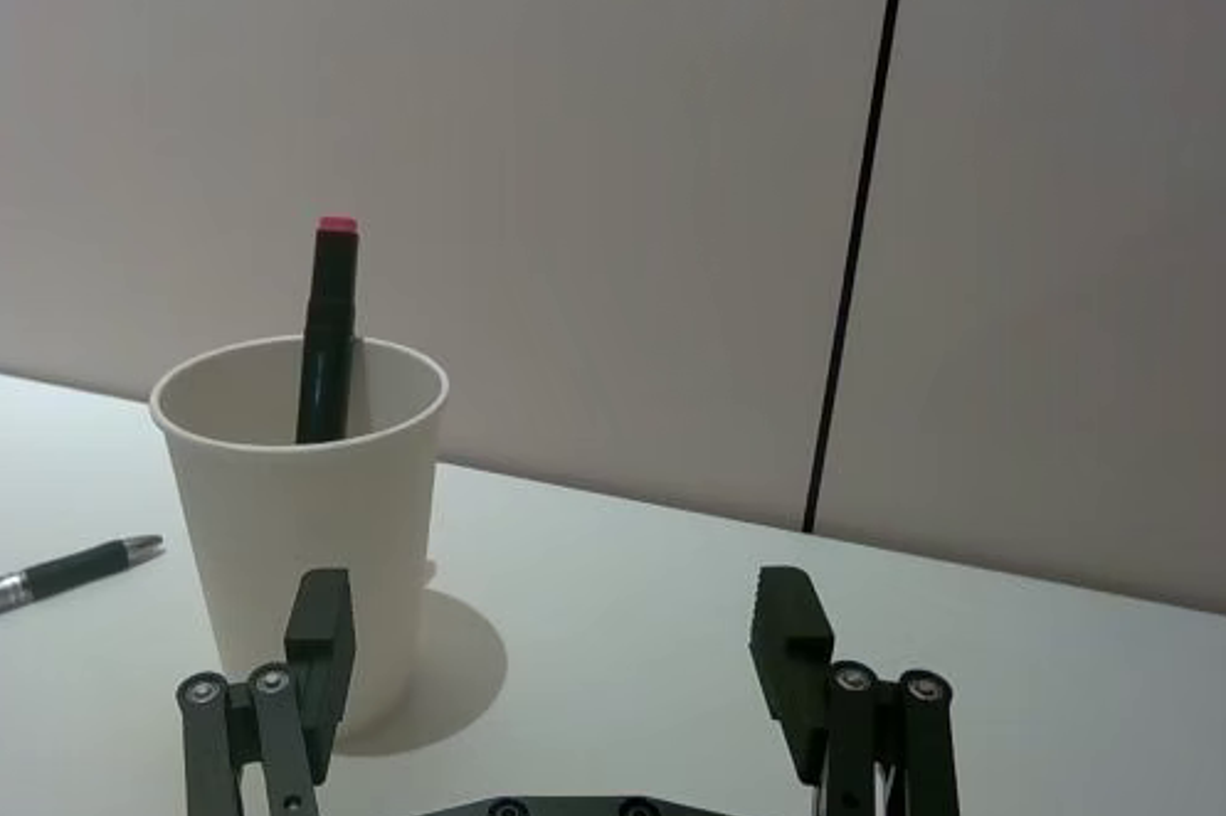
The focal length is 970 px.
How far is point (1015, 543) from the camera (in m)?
0.407
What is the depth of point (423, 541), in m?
0.300
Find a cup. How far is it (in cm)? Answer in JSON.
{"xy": [304, 518], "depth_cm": 25.9}
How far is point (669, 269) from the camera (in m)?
0.416
